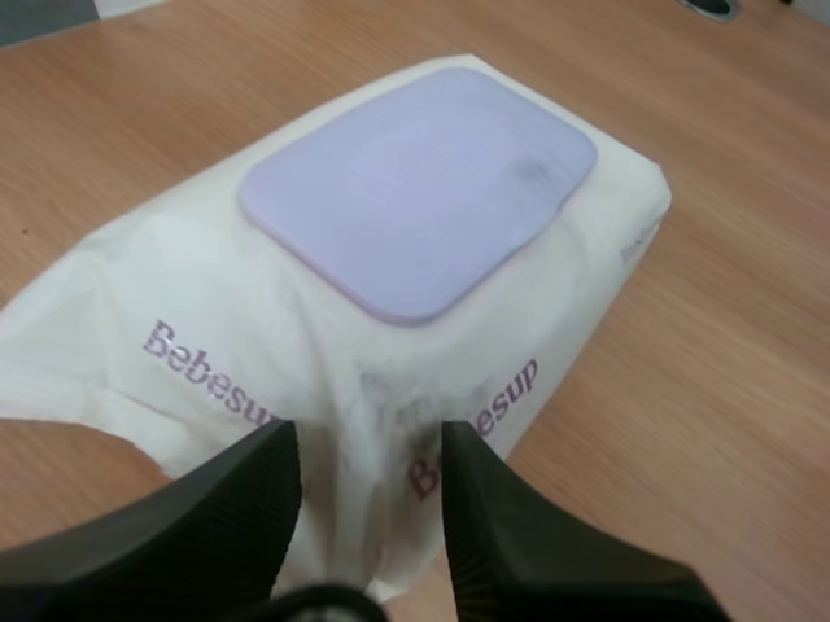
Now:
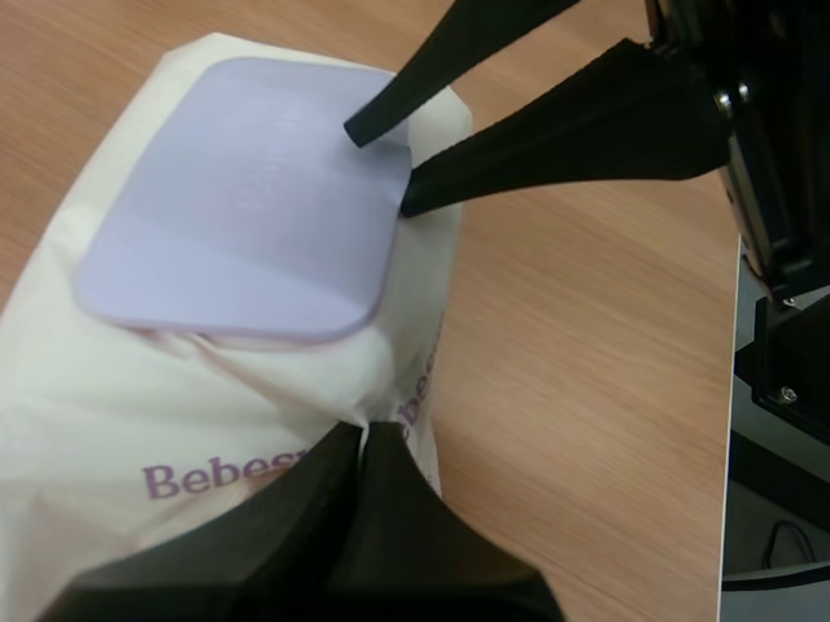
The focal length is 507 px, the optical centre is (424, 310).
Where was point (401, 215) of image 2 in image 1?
moved
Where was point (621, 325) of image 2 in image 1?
[772, 368]
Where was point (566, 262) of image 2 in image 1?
[715, 296]
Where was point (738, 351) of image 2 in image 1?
out of view
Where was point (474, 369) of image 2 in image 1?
[619, 388]
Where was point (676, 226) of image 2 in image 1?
out of view
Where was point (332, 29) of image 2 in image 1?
[496, 50]
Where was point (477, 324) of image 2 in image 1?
[624, 345]
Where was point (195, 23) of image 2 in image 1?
[376, 39]
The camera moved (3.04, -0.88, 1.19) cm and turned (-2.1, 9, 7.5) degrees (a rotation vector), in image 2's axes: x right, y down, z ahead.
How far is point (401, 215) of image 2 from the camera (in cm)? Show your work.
In image 1: it moved, so can't triangulate
Estimated depth ~ 13.4 cm
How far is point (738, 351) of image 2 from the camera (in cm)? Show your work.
In image 1: out of view, so can't triangulate
Estimated depth ~ 30.1 cm
